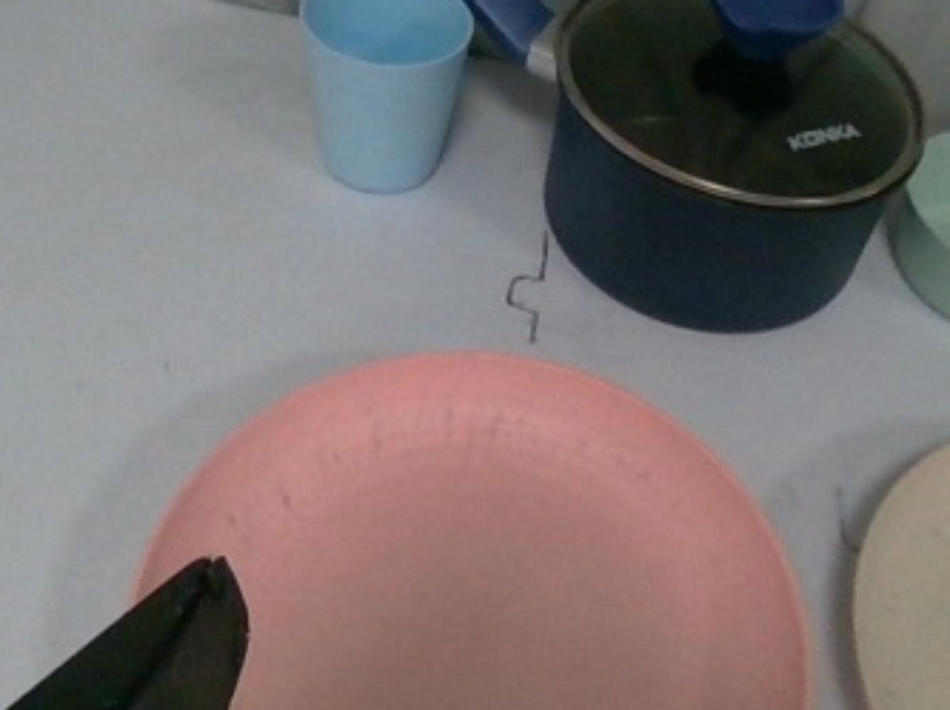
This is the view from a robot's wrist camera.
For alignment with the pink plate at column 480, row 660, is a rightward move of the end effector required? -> no
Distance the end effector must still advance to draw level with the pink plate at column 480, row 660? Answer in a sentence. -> In the gripper's forward direction, the gap from the tips to the pink plate at column 480, row 660 measures 207 millimetres.
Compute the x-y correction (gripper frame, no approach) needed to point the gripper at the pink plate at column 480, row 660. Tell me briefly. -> You'd move 43 millimetres left and 227 millimetres down.
